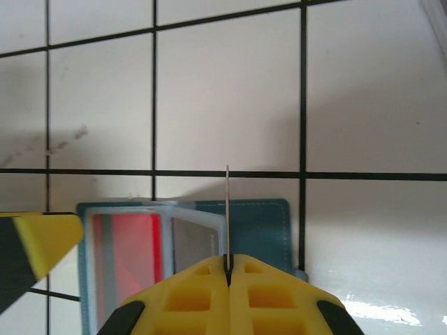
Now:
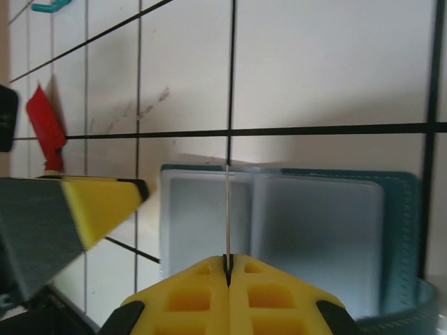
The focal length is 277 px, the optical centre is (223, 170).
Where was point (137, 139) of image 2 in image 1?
[47, 175]
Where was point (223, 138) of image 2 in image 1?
[147, 177]
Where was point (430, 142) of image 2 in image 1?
[303, 185]
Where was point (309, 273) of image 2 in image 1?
hidden
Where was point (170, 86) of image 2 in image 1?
[88, 124]
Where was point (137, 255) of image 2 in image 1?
[49, 297]
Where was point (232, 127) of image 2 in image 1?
[157, 167]
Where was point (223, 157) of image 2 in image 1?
[148, 195]
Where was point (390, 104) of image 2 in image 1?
[278, 157]
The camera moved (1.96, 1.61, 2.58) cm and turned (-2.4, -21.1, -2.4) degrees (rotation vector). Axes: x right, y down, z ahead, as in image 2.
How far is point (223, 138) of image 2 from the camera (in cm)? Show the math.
Match in image 1: (147, 177)
Lens distortion: small
Corrected for the turn = (147, 177) rotated by (2.4, 21.1, 2.4) degrees = (251, 164)
Shift in x = 251 − 223 = 28 px
Pixels from centre = 251 − 223 = 28 px
Depth = (focal length × move right − pixels from centre × move ahead) ÷ shift = (277 × 1.96 − 28 × 2.58) ÷ 28 = (542.92 − 72.24) ÷ 28 = 470.68 ÷ 28 = 16.8 cm
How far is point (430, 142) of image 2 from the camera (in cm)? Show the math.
Match in image 1: (303, 185)
Lens distortion: small
Corrected for the turn = (303, 185) rotated by (2.4, 21.1, 2.4) degrees = (432, 182)
Shift in y = 182 − 142 = 40 px
Pixels from centre = 182 − 170 = 12 px
Depth = (focal length × move down − pixels from centre × move ahead) ÷ shift = (277 × 1.61 − 12 × 2.58) ÷ 40 = (445.97 − 30.96) ÷ 40 = 415.01 ÷ 40 = 10.4 cm
